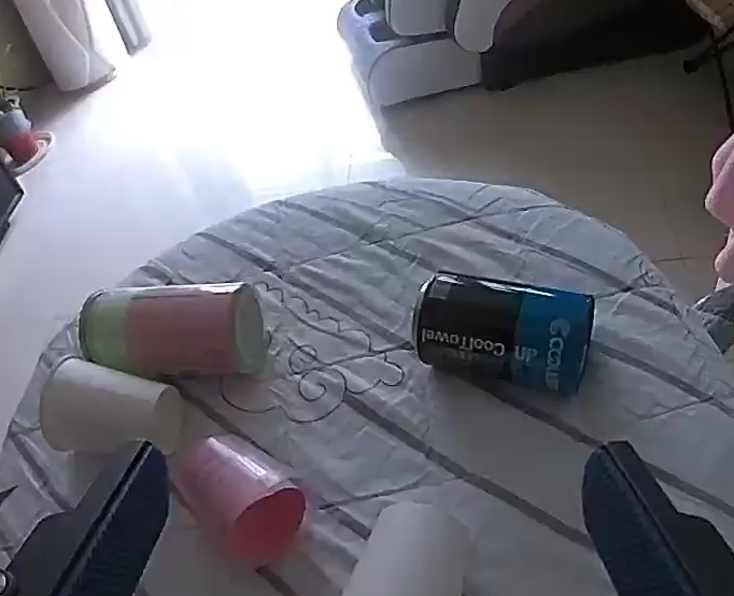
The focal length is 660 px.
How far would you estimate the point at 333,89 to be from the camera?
2.100m

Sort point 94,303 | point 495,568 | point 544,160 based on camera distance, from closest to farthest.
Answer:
point 495,568 → point 94,303 → point 544,160

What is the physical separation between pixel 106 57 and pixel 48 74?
33.6 cm

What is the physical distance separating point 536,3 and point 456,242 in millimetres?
1436

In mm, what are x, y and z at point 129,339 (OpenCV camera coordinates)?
(-174, 31, 464)

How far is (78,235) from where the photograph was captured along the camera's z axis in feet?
6.127

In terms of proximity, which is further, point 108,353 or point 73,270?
point 73,270

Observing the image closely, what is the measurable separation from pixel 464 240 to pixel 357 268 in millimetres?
89

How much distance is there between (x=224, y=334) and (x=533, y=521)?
0.237 meters

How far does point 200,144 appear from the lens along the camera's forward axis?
6.714 ft

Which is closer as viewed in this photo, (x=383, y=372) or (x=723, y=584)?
(x=723, y=584)

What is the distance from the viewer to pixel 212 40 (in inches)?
101.57

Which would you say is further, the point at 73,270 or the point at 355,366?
the point at 73,270

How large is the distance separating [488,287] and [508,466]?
114 mm

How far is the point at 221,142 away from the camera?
202.2cm

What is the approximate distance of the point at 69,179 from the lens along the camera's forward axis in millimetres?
2096

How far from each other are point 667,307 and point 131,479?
1.428 feet

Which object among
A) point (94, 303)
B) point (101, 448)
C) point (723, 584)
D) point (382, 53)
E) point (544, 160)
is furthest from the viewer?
point (382, 53)

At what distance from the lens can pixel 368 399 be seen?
454 mm

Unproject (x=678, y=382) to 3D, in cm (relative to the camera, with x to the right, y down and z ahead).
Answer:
(20.9, 5.8, 40.8)

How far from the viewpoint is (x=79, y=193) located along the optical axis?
2019mm

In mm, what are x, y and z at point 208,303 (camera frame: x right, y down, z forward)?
(-111, 4, 454)

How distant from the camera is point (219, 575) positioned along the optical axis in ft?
1.272
